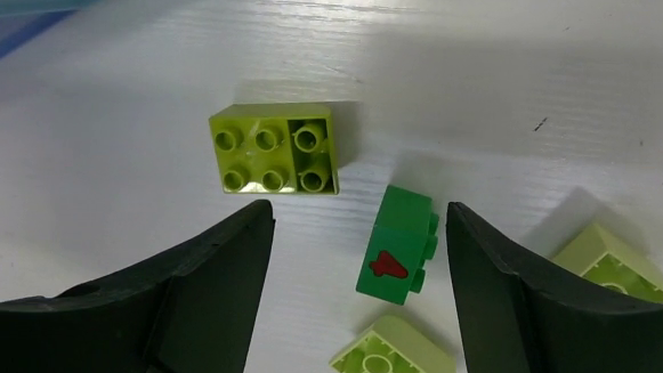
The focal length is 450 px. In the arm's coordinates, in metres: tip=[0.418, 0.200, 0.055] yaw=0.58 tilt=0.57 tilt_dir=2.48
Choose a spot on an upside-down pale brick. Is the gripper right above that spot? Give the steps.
Upside-down pale brick: at (395, 365)
Going straight down, the gripper lands at: (379, 172)
Gap right in the image: about 0.011 m
Gap up in the image: about -0.082 m
Image right, in the arm's axes = (cos(yaw), sin(yaw)) = (cos(0.58), sin(0.58)) = (0.836, 0.548)
Image up, in the arm's axes = (-sin(yaw), cos(yaw)) = (-0.548, 0.836)
Move = gap right * image right + gap up * image up = 0.011 * (0.836, 0.548) + (-0.082) * (-0.548, 0.836) = (0.054, -0.063) m
Target = tip + move = (0.418, 0.200) + (0.054, -0.063) = (0.472, 0.137) m
Length of the move = sqrt(0.054^2 + (-0.063)^2) = 0.083 m
Lined up (within 0.02 m)? 0.083 >= 0.02, so no
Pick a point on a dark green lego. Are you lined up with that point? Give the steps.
Dark green lego: at (395, 243)
Going straight down, the gripper lands at: (379, 172)
Gap right in the image: about 0.012 m
Gap up in the image: about -0.015 m
Image right, in the arm's axes = (cos(yaw), sin(yaw)) = (cos(0.58), sin(0.58)) = (0.836, 0.548)
Image up, in the arm's axes = (-sin(yaw), cos(yaw)) = (-0.548, 0.836)
Move = gap right * image right + gap up * image up = 0.012 * (0.836, 0.548) + (-0.015) * (-0.548, 0.836) = (0.018, -0.006) m
Target = tip + move = (0.418, 0.200) + (0.018, -0.006) = (0.436, 0.194) m
Length of the move = sqrt(0.018^2 + (-0.006)^2) = 0.019 m
Lined up (within 0.02 m)? 0.019 < 0.02, so yes
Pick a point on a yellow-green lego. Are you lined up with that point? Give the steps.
Yellow-green lego: at (273, 149)
Going straight down, the gripper lands at: (379, 172)
Gap right in the image: about -0.035 m
Gap up in the image: about 0.014 m
Image right, in the arm's axes = (cos(yaw), sin(yaw)) = (cos(0.58), sin(0.58)) = (0.836, 0.548)
Image up, in the arm's axes = (-sin(yaw), cos(yaw)) = (-0.548, 0.836)
Move = gap right * image right + gap up * image up = -0.035 * (0.836, 0.548) + 0.014 * (-0.548, 0.836) = (-0.037, -0.007) m
Target = tip + move = (0.418, 0.200) + (-0.037, -0.007) = (0.381, 0.193) m
Length of the move = sqrt((-0.037)^2 + (-0.007)^2) = 0.038 m
Lined up (within 0.02 m)? 0.038 >= 0.02, so no
